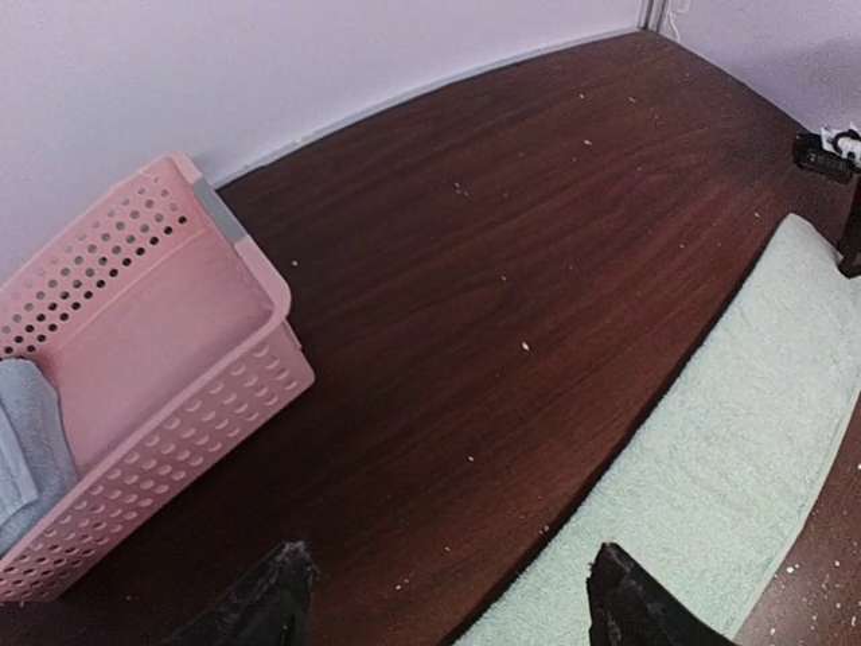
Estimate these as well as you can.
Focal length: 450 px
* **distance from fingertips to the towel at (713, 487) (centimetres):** 21.1
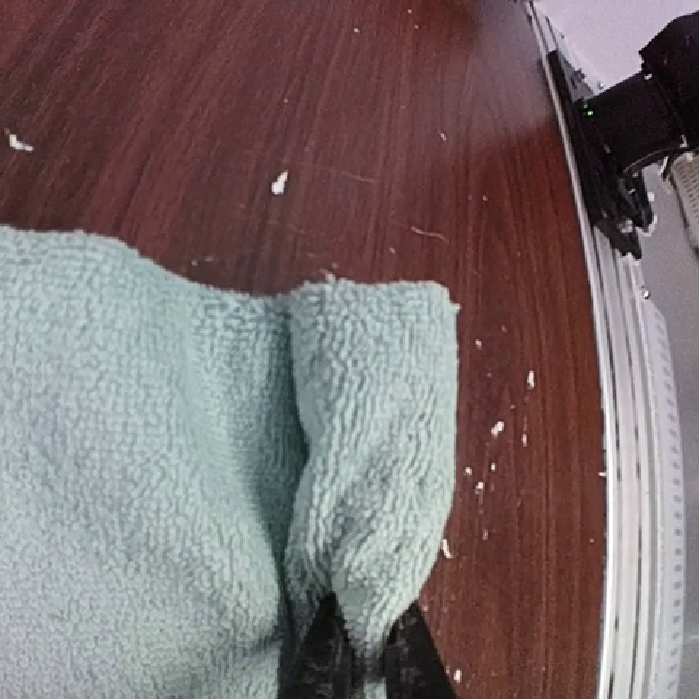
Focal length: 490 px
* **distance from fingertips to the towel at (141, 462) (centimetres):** 5.6
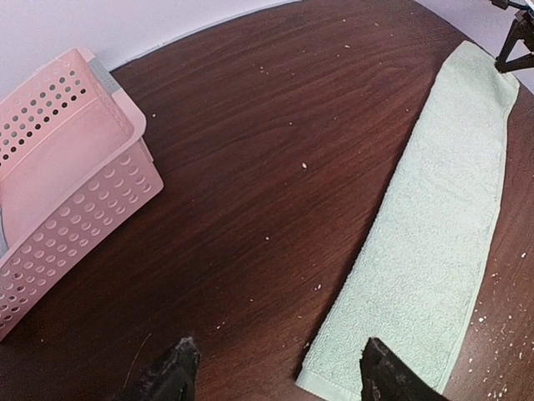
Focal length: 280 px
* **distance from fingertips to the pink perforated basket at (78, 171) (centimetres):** 28.3
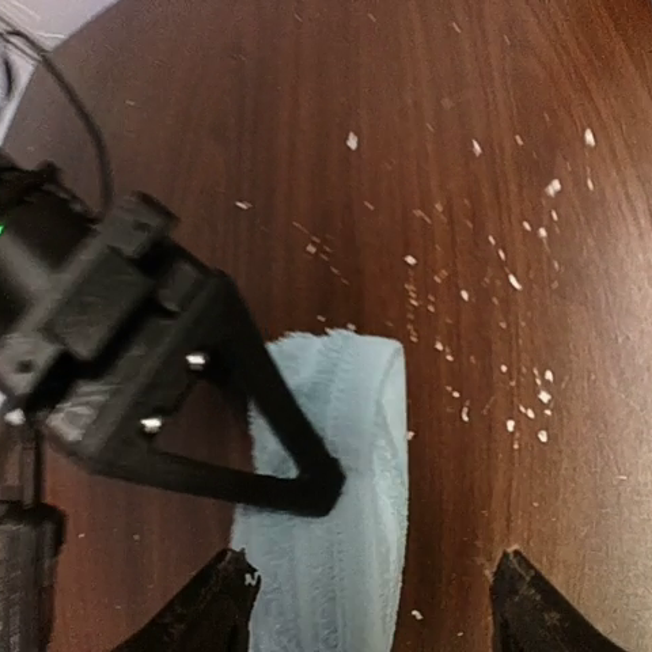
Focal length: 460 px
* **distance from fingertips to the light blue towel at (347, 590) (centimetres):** 8.7
